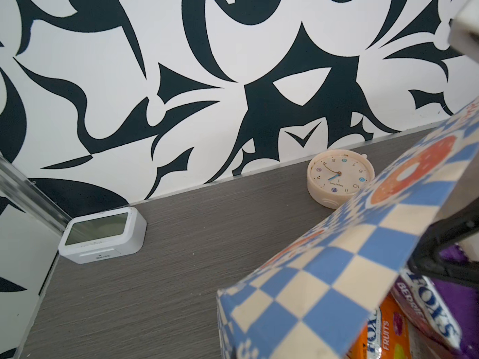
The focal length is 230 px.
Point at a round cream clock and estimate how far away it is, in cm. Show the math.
Position in the image: (341, 177)
Endpoints: (310, 194), (363, 155)
Apparent span = √((363 - 310)² + (194 - 155)²) = 66 px
Physical span ≈ 13.4 cm
Depth = focal length · physical span / apparent span = 230 · 13.4 / 66 = 46.7 cm
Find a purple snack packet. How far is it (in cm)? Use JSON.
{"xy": [464, 306], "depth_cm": 11.7}
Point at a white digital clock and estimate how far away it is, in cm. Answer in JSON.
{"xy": [105, 234], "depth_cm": 41.4}
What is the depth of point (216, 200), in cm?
49.2
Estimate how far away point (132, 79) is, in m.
0.391
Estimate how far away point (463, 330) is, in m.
0.116
